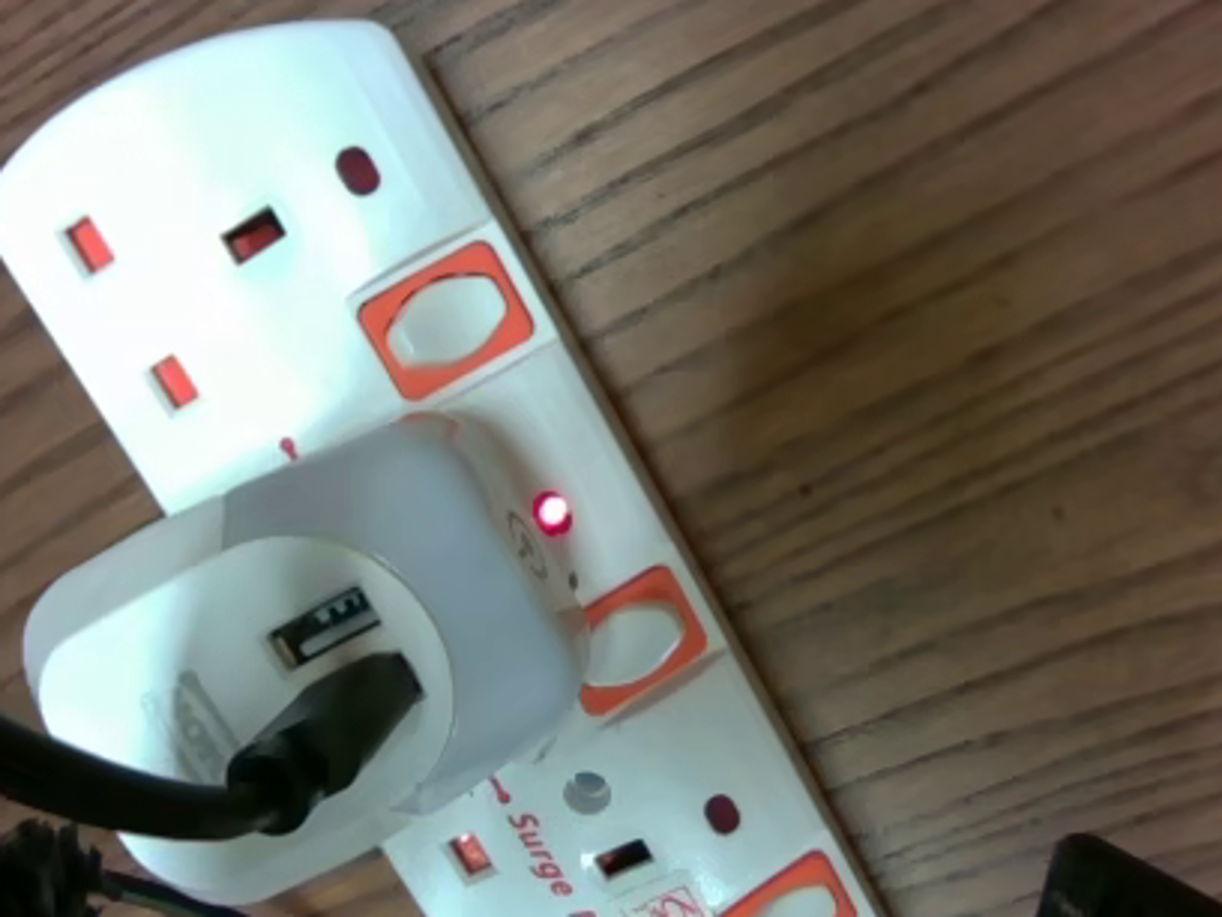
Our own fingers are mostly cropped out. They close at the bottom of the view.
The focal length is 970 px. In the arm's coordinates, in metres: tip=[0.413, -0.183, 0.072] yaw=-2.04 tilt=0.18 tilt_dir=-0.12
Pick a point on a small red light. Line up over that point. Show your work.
Small red light: at (555, 513)
Spot straight below the gripper: (596, 665)
Gap right in the picture ≈ -0.006 m
Gap up in the picture ≈ 0.023 m
Picture right, in the arm's axes = (cos(yaw), sin(yaw)) = (cos(-2.04), sin(-2.04)) = (-0.452, -0.892)
Picture up, in the arm's axes = (-sin(yaw), cos(yaw)) = (0.892, -0.452)
Move = gap right × picture right + gap up × picture up = -0.006 × (-0.452, -0.892) + 0.023 × (0.892, -0.452) = (0.023, -0.005) m
Target = tip + move = (0.413, -0.183) + (0.023, -0.005) = (0.436, -0.188) m
Distance to move = √(0.023² + (-0.005)²) = 0.024 m
Lined up before the move (within 0.02 m)? 0.024 ≥ 0.02, so no
